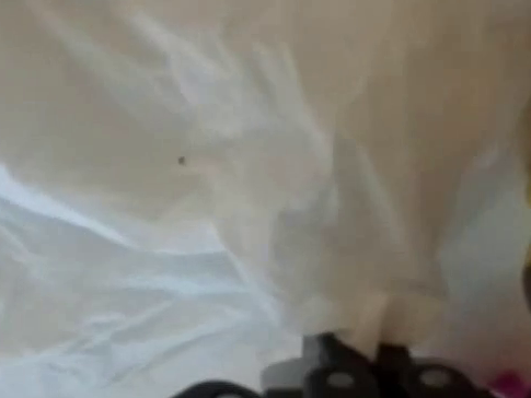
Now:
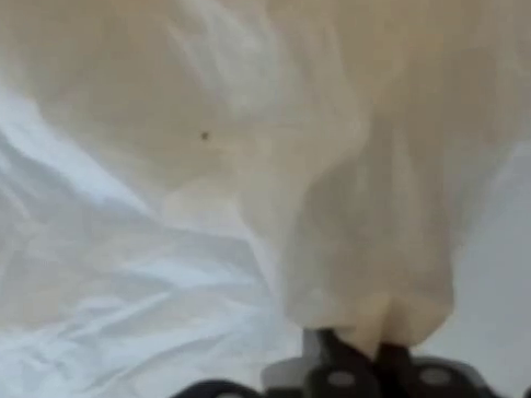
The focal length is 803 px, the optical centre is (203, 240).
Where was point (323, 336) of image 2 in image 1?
on the gripper
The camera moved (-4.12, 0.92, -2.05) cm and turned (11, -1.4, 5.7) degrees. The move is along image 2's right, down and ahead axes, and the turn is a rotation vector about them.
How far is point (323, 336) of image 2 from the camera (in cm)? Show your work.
In image 1: it moves with the camera, so can't triangulate
Depth ≈ 14.7 cm
